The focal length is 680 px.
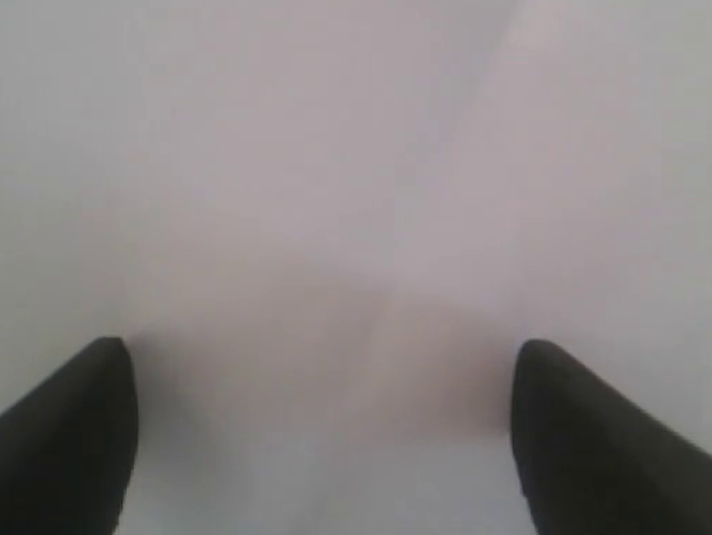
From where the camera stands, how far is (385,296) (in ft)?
0.409

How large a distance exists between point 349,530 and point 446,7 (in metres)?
0.096

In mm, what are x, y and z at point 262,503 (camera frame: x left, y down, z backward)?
(17, 43, -125)

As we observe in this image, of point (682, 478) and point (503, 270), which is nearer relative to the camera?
point (682, 478)

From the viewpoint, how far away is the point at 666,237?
12.8cm

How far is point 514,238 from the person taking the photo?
0.126 metres

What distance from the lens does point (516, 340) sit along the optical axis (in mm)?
127

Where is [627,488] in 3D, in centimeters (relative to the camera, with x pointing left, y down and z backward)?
(-3.1, 2.5, -8.2)

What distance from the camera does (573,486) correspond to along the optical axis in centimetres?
9.1

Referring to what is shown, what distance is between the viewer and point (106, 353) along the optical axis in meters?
0.106

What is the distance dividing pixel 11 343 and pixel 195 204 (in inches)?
1.58

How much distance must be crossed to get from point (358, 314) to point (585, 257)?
0.139 ft

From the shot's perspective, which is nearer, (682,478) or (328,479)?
(682,478)

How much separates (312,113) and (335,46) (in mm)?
12

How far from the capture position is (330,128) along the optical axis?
0.121 m

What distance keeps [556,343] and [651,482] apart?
4.8 centimetres

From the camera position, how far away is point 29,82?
115 mm

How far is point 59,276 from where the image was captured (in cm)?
11.8

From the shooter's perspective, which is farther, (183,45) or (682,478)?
(183,45)

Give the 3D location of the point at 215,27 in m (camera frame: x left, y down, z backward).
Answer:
(0.025, -0.042, -0.118)

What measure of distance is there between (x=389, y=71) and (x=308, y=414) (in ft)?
0.207
